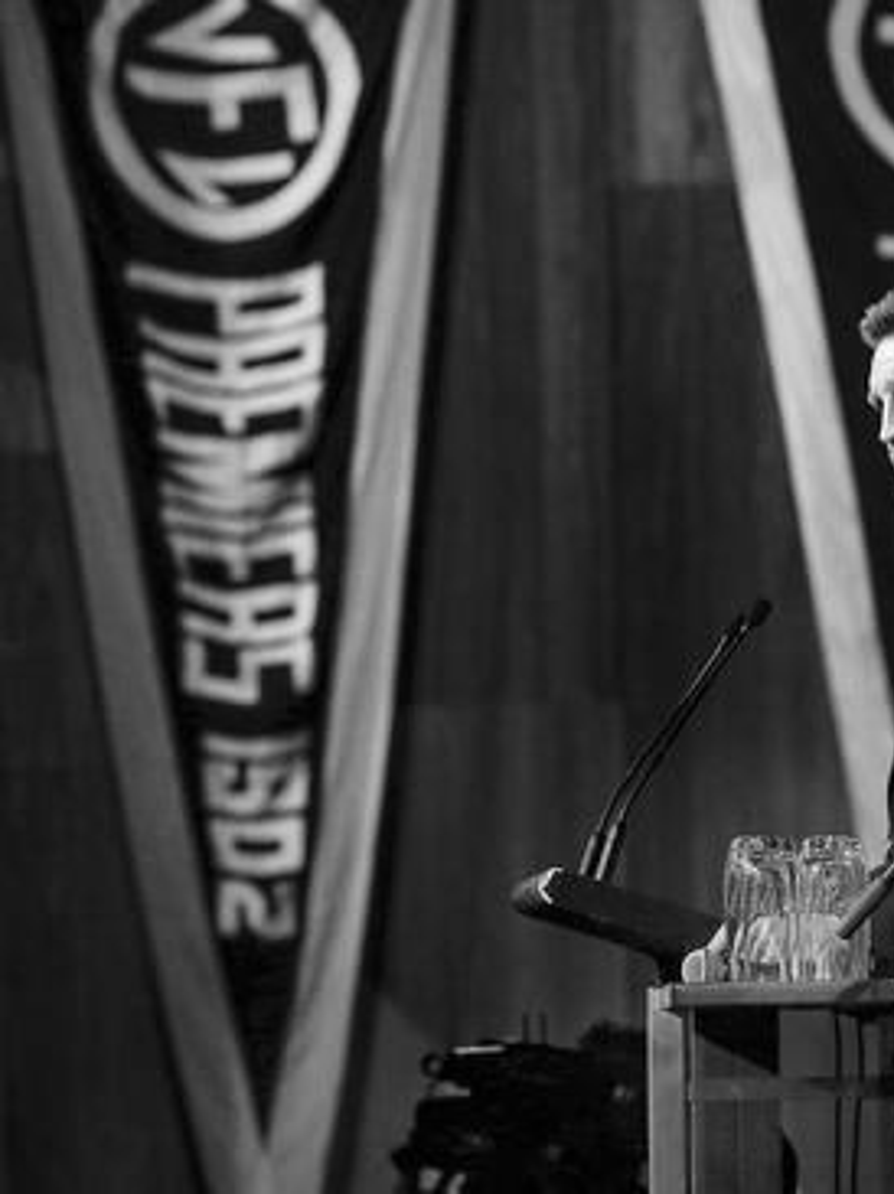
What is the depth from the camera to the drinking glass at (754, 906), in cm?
720.7
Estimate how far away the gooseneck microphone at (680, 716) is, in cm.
793.0
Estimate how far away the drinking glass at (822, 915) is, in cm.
719.5
